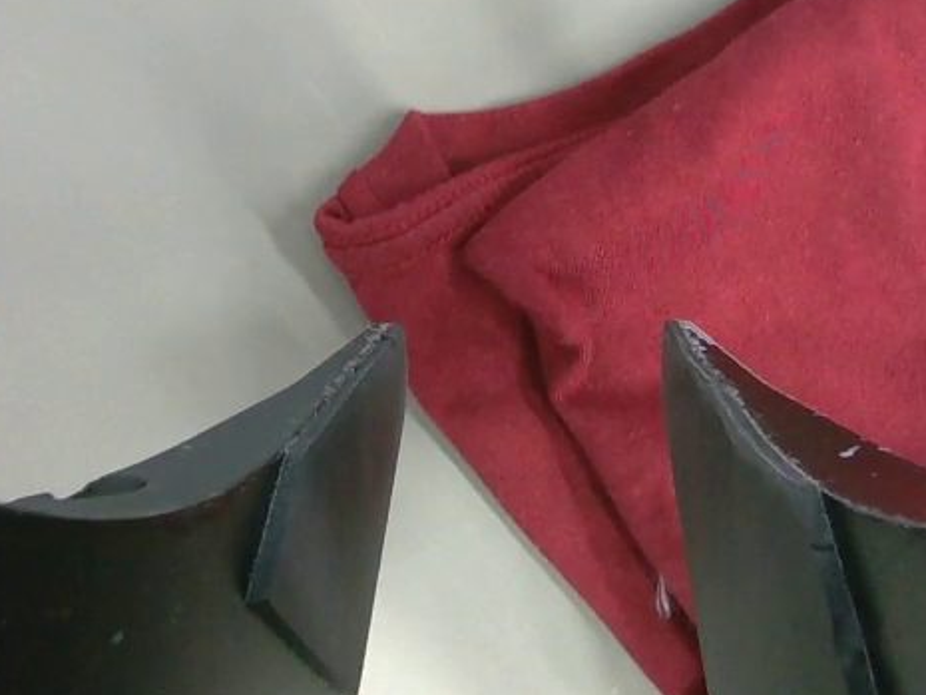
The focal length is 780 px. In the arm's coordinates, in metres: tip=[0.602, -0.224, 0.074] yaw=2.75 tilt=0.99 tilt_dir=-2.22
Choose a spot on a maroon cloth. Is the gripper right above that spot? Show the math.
Maroon cloth: pixel (877, 176)
Spot straight below the gripper: (480, 334)
Gap right in the image ≈ 0.102 m
Gap up in the image ≈ 0.040 m
Image right, in the arm's axes = (cos(yaw), sin(yaw)) = (cos(2.75), sin(2.75)) = (-0.924, 0.382)
Image up, in the arm's axes = (-sin(yaw), cos(yaw)) = (-0.382, -0.924)
Move = gap right · image right + gap up · image up = 0.102 · (-0.924, 0.382) + 0.040 · (-0.382, -0.924) = (-0.110, 0.002) m
Goal = tip + move = (0.602, -0.224) + (-0.110, 0.002) = (0.492, -0.222) m
Length of the move = √((-0.110)² + 0.002²) = 0.110 m
Lined up (within 0.02 m)? 0.110 ≥ 0.02, so no
